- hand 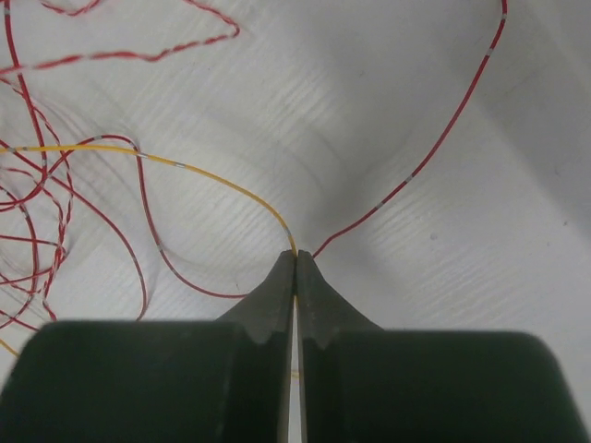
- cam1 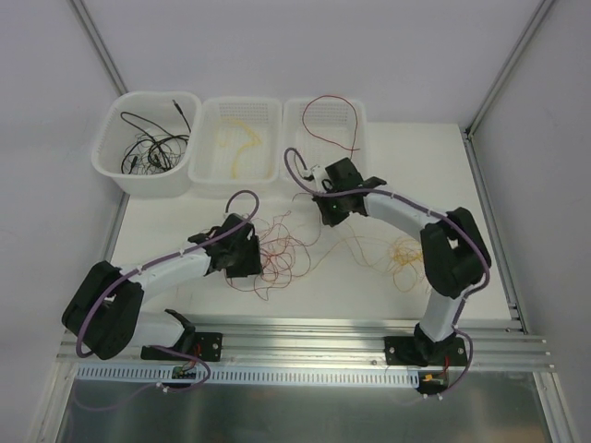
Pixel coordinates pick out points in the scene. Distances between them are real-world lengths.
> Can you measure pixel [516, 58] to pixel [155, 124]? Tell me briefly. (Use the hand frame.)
Roughly 0.16 m in a straight line.
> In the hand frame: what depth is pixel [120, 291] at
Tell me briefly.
Pixel [120, 291] sits about 0.20 m away.
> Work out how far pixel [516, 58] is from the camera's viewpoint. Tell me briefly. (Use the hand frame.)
Looks like 0.14 m.
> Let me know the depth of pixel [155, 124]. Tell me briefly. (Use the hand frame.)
Its depth is about 0.17 m.
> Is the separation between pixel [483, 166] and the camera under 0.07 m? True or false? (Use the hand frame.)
False
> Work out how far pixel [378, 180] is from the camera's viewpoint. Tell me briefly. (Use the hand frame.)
Roughly 0.17 m from the viewpoint.
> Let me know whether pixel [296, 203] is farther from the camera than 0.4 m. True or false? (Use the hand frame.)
False
